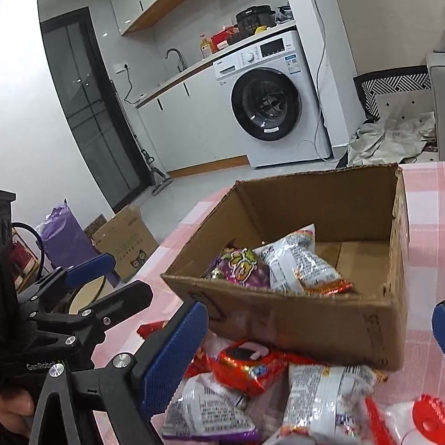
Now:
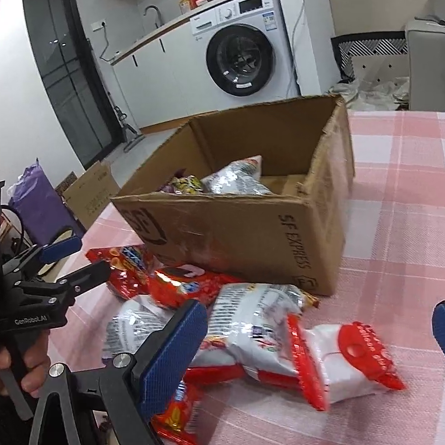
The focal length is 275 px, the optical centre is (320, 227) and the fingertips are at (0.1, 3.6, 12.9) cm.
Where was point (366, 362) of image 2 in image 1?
[439, 435]
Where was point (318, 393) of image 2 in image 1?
out of view
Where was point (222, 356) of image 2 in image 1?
[302, 440]
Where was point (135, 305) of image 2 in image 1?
[199, 387]
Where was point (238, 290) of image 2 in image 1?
[312, 375]
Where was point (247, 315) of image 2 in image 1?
[327, 403]
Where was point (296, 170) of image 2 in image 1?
[351, 238]
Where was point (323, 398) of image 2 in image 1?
out of view
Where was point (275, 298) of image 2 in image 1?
[352, 383]
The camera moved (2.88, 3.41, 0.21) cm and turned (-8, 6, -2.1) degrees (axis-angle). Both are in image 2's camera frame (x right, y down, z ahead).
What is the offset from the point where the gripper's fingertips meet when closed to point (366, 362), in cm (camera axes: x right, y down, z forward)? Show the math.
Same point in image 1: (439, 435)
Lens distortion: too large to triangulate
Estimated depth ≈ 14.0 cm
Right of the camera ≈ 2.6 cm
Down from the camera ≈ 7.6 cm
From the fingertips = (right, down, depth) - fingertips = (2.6, 7.6, 14.0) - (0.1, 3.6, 12.9) = (2.5, 4.0, 1.1) cm
Is that point where the fingertips would close? no
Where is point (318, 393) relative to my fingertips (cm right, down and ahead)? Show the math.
Same point in image 1: out of view, so can't triangulate
Estimated depth ≈ 12.4 cm
Right of the camera ≈ -0.1 cm
Down from the camera ≈ 8.7 cm
From the fingertips = (right, down, depth) - fingertips = (-0.1, 8.7, 12.4) - (0.1, 3.6, 12.9) = (-0.2, 5.1, -0.5) cm
Is that point where the fingertips would close? no
